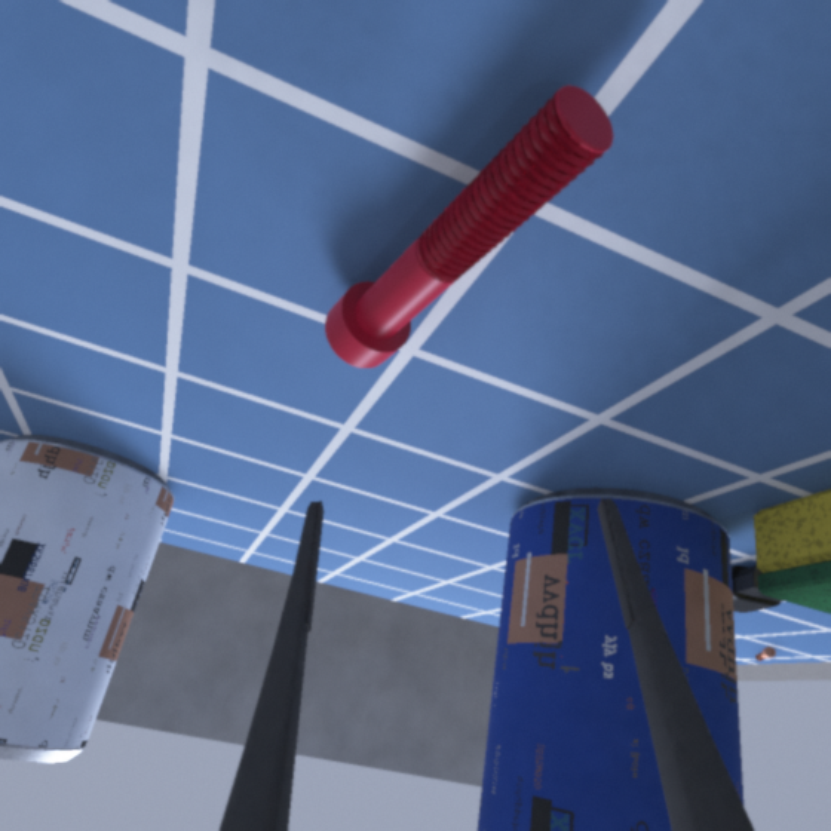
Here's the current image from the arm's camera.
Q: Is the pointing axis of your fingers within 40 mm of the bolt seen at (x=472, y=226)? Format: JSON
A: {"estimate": false}
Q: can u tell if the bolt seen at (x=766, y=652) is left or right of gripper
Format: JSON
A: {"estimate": "right"}
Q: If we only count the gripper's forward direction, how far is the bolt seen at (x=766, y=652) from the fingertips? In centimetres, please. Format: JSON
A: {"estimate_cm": 6.3}
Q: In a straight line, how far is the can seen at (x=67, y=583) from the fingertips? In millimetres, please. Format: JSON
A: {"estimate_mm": 168}
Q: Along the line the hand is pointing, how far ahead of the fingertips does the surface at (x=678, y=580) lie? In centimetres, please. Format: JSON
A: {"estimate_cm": 0.7}
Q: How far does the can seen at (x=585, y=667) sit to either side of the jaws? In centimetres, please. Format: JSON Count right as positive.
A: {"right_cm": 3.7}
